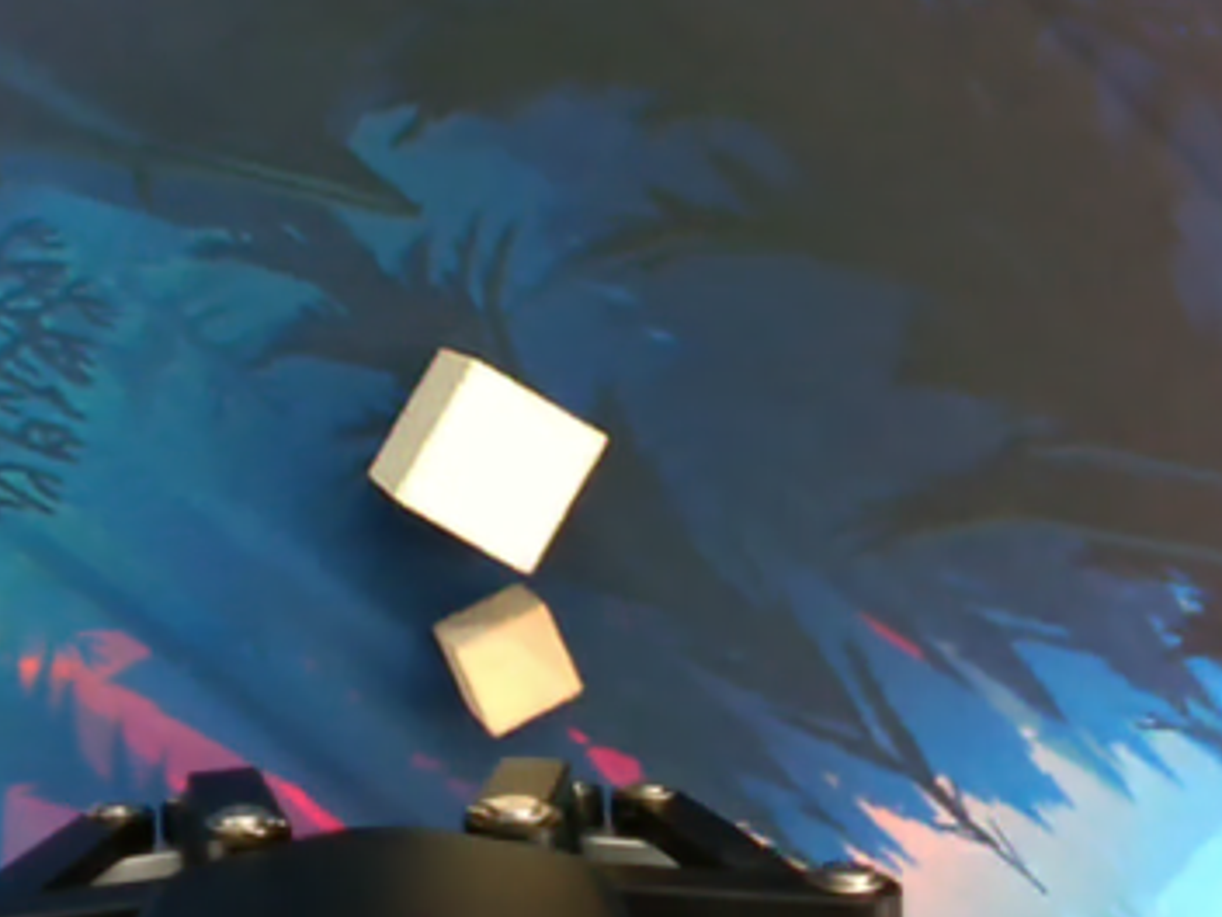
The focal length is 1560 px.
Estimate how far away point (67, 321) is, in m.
0.304
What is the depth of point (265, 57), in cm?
30.7
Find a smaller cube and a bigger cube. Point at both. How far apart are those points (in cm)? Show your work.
Smaller cube: pixel (508, 661), depth ≈ 30.6 cm
Bigger cube: pixel (487, 460), depth ≈ 29.1 cm
Difference in the image plane ≈ 4.0 cm
Depth difference = 30.6 - 29.1 = 1.5 cm
Straight-line distance = √(difference in the image plane² + depth difference²) = √(4.0² + 1.5²) = 4.3 cm
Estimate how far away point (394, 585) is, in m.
0.320
